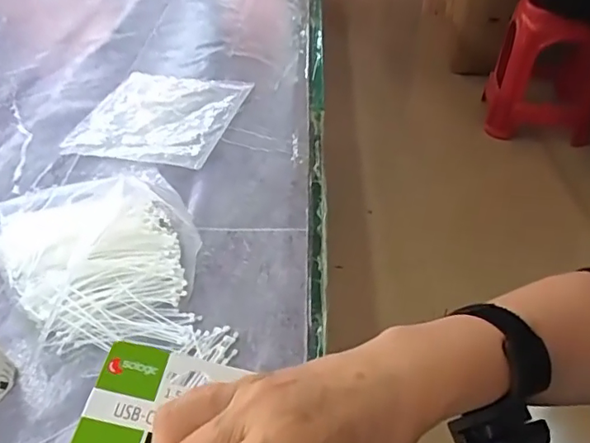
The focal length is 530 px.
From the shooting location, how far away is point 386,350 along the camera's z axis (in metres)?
0.274

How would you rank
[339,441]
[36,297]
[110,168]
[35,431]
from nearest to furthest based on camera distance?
[339,441]
[35,431]
[36,297]
[110,168]

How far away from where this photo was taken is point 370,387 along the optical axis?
0.796 ft

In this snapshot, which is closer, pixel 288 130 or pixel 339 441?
pixel 339 441

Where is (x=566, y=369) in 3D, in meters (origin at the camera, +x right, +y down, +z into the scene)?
(0.168, 0.091, 0.324)

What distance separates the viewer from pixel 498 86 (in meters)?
2.075

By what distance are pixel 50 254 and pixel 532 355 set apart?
41.8 cm

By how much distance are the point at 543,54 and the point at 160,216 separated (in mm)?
1939

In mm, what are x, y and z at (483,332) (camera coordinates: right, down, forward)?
(106, 62, 295)

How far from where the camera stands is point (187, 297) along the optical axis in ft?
1.576

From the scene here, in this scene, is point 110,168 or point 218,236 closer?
point 218,236

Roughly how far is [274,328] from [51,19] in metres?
0.937

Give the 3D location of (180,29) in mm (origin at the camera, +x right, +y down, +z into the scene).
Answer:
(-214, -358, 992)

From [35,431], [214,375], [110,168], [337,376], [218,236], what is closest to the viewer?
[337,376]

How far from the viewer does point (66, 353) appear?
44.7 cm

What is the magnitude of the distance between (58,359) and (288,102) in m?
0.475

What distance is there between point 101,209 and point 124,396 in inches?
12.71

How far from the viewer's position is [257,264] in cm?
52.4

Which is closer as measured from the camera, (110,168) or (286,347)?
(286,347)

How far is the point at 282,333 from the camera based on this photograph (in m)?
0.459

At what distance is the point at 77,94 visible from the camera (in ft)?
2.617

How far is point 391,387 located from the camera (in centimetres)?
24.6

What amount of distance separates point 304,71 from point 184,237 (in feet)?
1.350
